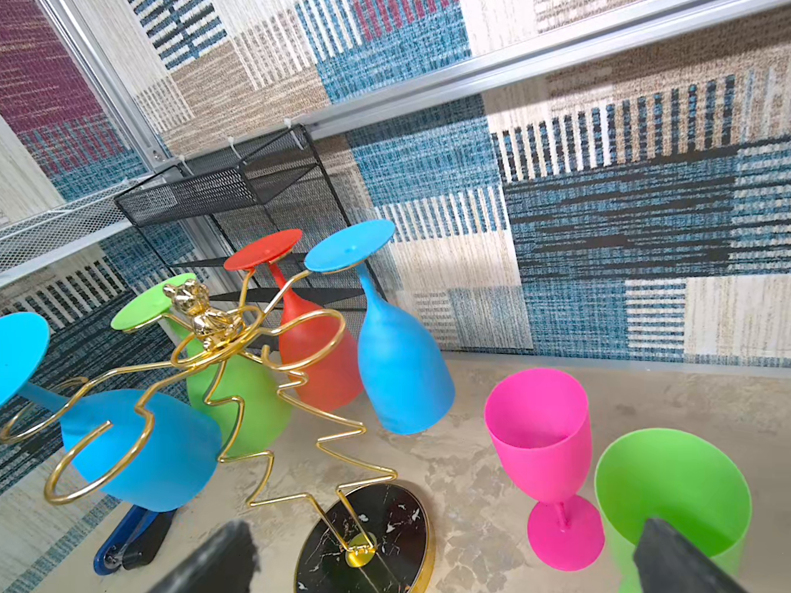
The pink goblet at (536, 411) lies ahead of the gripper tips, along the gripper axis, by 228 mm.
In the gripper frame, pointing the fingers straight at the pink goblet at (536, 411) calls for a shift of 86 mm to the right and 147 mm down.
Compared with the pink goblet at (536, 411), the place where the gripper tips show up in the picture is lower.
